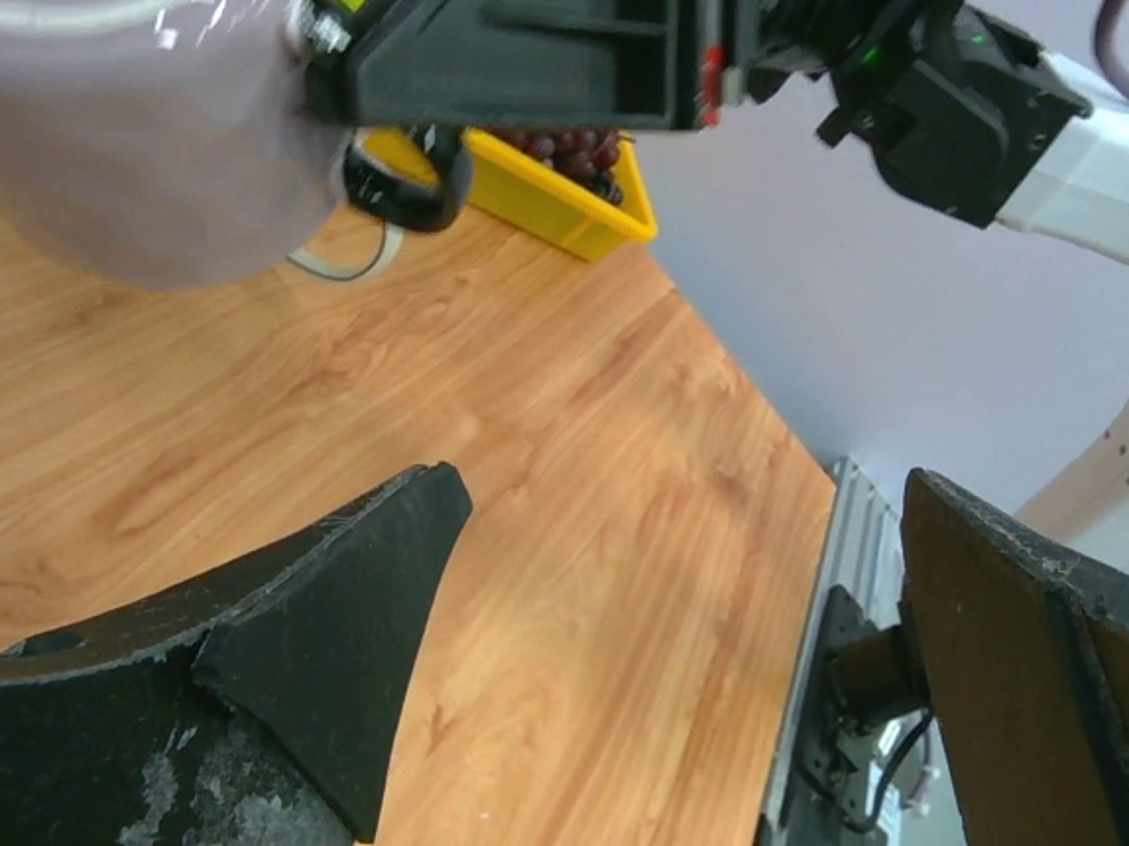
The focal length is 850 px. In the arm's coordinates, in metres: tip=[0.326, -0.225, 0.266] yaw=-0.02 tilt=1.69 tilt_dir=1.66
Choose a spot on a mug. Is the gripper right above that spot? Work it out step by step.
Mug: pixel (69, 30)
Where the gripper would land: below the picture
Gap right in the picture ~ -0.112 m
Gap up in the picture ~ 0.030 m
Picture right, in the arm's axes = (cos(yaw), sin(yaw)) = (cos(-0.02), sin(-0.02)) = (1.000, -0.020)
Picture up, in the arm's axes = (-sin(yaw), cos(yaw)) = (0.020, 1.000)
Move = gap right * picture right + gap up * picture up = -0.112 * (1.000, -0.020) + 0.030 * (0.020, 1.000) = (-0.111, 0.032) m
Target = tip + move = (0.326, -0.225) + (-0.111, 0.032) = (0.215, -0.193) m
Distance to move = sqrt((-0.111)**2 + 0.032**2) = 0.116 m
Lined up (within 0.02 m)? 0.116 >= 0.02, so no
